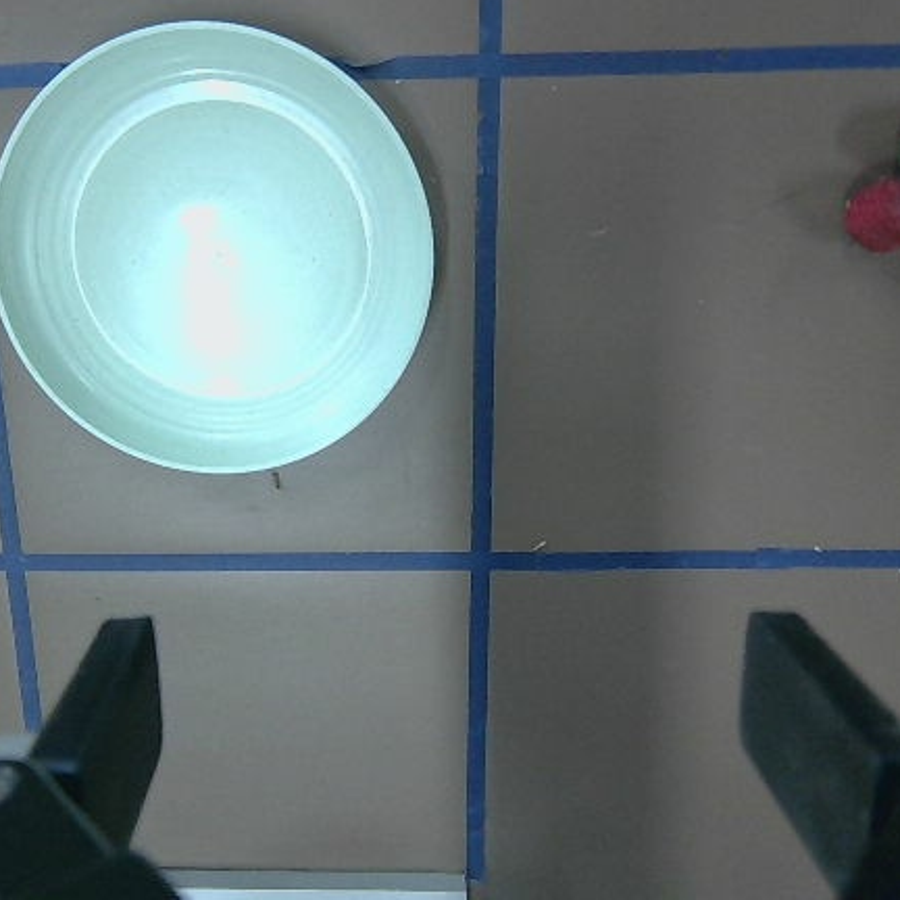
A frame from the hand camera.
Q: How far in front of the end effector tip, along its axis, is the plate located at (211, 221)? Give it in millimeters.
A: 297 mm
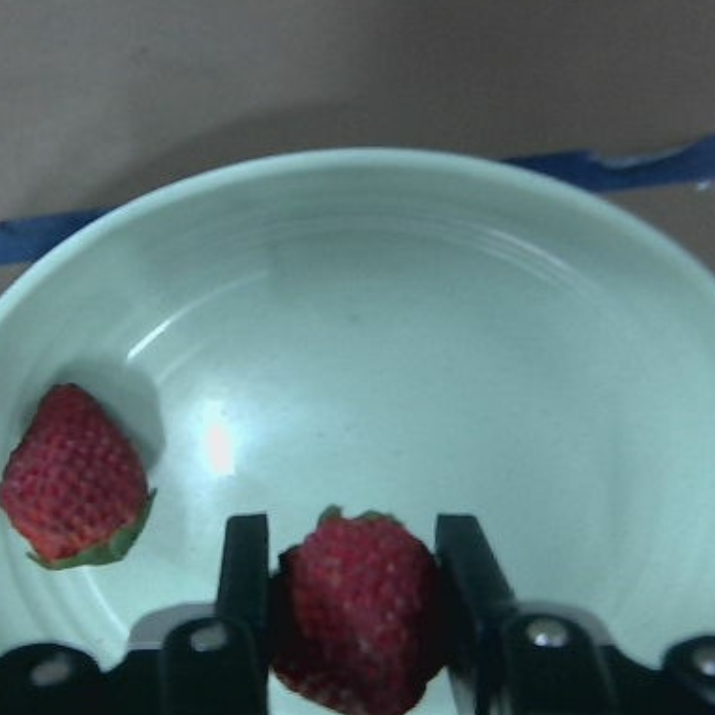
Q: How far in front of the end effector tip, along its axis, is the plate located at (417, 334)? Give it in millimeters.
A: 38 mm
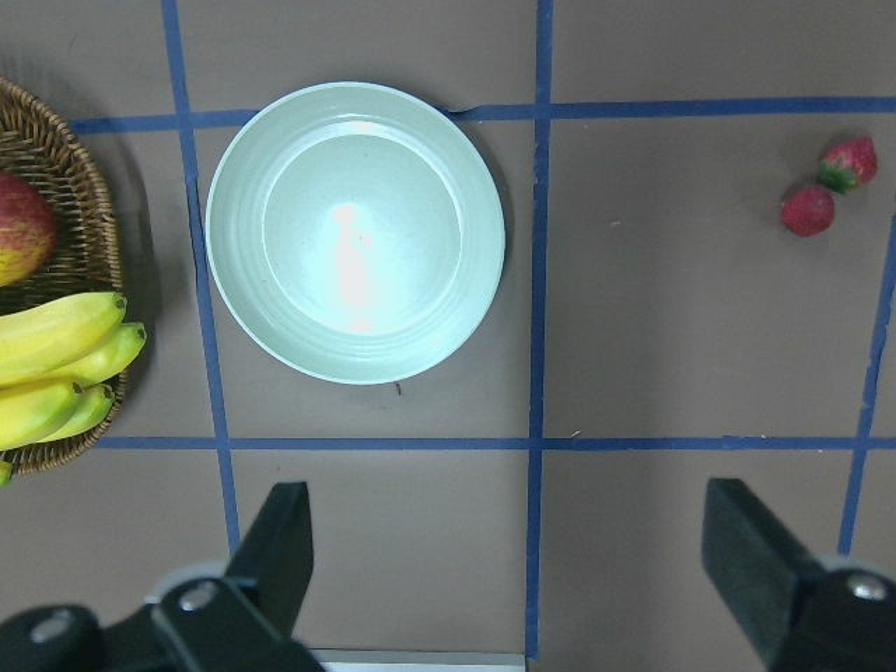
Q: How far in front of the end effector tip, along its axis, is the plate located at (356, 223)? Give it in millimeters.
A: 299 mm
